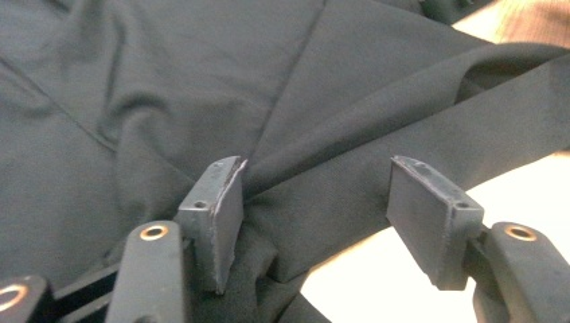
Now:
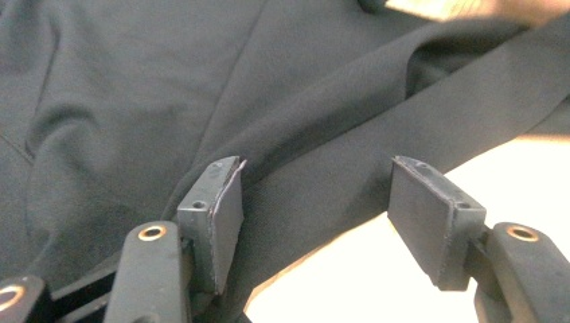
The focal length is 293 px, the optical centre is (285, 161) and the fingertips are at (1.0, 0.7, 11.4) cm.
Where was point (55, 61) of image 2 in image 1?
[122, 53]
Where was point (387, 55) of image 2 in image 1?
[445, 69]
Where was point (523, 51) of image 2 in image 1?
[562, 73]
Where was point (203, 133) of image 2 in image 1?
[263, 128]
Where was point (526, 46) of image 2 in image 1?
[568, 67]
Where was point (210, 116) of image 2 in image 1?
[269, 113]
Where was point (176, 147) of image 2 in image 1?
[238, 138]
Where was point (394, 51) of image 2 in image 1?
[451, 66]
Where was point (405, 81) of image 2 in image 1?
[456, 95]
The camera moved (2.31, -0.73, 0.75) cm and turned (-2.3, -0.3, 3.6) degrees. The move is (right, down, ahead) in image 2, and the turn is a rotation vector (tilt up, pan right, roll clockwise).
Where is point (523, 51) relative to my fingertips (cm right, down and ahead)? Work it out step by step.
In image 1: (562, 73)
Lens distortion: small
Without the rotation = (562, 73) rotated by (2.3, 0.3, -3.6) degrees = (562, 42)
Disparity in x = 562 - 523 = 39 px
Pixels from centre = 562 - 285 = 277 px
Depth = (focal length * move right - pixels from centre * move ahead) / disparity = (293 * 2.31 - 277 * 0.75) / 39 = (676.83 - 207.75) / 39 = 469.08 / 39 = 12.0 cm
Right of the camera: about 9.9 cm
Down from the camera: about -4.6 cm
From the fingertips = (right, down, depth) - fingertips = (9.9, -4.6, 12.0) - (1.0, 0.7, 11.4) = (8.9, -5.3, 0.6) cm
Between the fingers? no
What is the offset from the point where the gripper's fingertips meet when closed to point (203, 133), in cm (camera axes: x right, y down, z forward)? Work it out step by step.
In image 1: (263, 128)
Lens distortion: small
Without the rotation = (263, 128) rotated by (2.3, 0.3, -3.6) degrees = (262, 117)
Disparity in x = 262 - 203 = 59 px
Pixels from centre = 262 - 285 = -23 px
Depth = (focal length * move right - pixels from centre * move ahead) / disparity = (293 * 2.31 - (-23) * 0.75) / 59 = (676.83 - (-17.25)) / 59 = 694.08 / 59 = 11.8 cm
Right of the camera = (x - centre x) * depth / focal length = (203 - 285) * 11.8 / 293 = -3.3 cm
Down from the camera = (y - centre y) * depth / focal length = (133 - 161) * 11.8 / 293 = -1.1 cm
From the fingertips = (right, down, depth) - fingertips = (-3.3, -1.1, 11.8) - (1.0, 0.7, 11.4) = (-4.3, -1.8, 0.4) cm
Between the fingers? maybe
